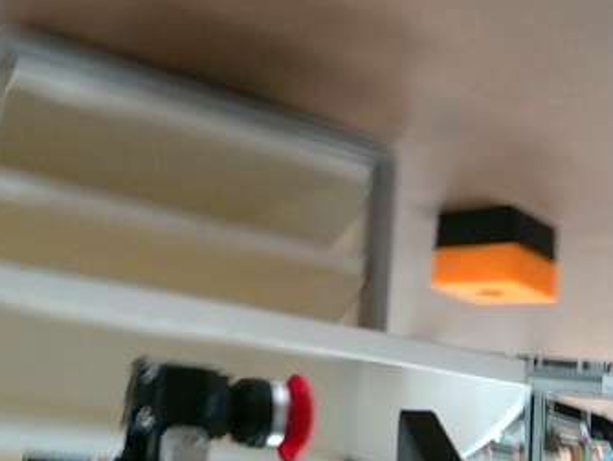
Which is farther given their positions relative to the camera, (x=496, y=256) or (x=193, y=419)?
(x=496, y=256)

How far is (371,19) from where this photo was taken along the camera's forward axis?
1.143ft

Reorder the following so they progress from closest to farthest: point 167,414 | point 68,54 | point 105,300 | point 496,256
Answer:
point 167,414 → point 105,300 → point 68,54 → point 496,256

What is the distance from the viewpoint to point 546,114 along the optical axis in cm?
42.6

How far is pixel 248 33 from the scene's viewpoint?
37.6 centimetres

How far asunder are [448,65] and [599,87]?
3.11 inches

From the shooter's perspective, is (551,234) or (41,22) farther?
(551,234)

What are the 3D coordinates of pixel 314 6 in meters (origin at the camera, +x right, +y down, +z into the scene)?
(0.004, -0.109, 0.343)

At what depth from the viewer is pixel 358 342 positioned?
35.8cm

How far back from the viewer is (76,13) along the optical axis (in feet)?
1.23

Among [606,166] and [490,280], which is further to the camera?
[490,280]

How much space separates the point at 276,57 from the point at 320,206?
0.424 ft

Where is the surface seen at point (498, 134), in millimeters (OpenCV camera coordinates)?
(121, -61, 464)

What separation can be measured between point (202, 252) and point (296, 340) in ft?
0.43

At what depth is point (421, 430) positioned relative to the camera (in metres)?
0.14

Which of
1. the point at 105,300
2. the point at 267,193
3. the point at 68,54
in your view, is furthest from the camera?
the point at 267,193

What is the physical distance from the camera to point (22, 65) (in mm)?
393

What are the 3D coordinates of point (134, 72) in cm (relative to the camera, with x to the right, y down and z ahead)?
(-10.5, -9.7, 42.3)

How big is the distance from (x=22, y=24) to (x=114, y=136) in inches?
3.43

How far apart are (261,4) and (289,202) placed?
167 mm

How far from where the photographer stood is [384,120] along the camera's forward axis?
46.4cm

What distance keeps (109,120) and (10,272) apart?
0.17 meters

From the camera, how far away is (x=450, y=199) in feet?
1.97
